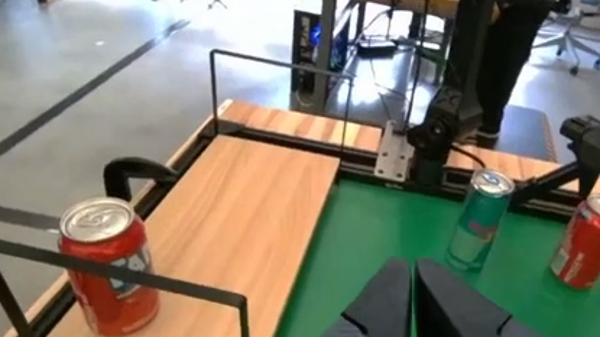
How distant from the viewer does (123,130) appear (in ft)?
8.24

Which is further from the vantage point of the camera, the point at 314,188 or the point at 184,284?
the point at 314,188

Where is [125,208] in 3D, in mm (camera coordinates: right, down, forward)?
(-147, 35, 423)

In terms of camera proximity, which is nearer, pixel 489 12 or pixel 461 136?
pixel 489 12

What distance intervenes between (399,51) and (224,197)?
117.03 inches

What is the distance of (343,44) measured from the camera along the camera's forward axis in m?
2.89

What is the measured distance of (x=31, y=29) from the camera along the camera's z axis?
3566 mm

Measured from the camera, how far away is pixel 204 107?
2784 mm

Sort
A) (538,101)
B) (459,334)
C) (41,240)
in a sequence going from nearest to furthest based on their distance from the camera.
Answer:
(459,334) < (41,240) < (538,101)

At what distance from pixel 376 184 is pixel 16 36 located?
135.69 inches

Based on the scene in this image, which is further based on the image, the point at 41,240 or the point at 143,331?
the point at 41,240

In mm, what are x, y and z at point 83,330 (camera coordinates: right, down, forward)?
(-202, 153, 464)

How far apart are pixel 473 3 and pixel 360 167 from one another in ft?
1.02

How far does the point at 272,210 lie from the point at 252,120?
0.30m

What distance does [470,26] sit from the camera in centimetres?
60.9

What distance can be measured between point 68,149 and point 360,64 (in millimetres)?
1810

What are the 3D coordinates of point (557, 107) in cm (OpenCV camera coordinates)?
(185.1, -44.4, 316.6)

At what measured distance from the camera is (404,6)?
1.94 meters

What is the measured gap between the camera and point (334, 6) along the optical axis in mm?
2049

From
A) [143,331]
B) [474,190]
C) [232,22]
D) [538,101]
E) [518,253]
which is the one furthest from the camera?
[232,22]

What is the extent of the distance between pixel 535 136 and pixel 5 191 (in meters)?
2.75

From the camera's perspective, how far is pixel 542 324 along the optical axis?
0.54m

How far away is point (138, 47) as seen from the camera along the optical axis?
344.0 cm
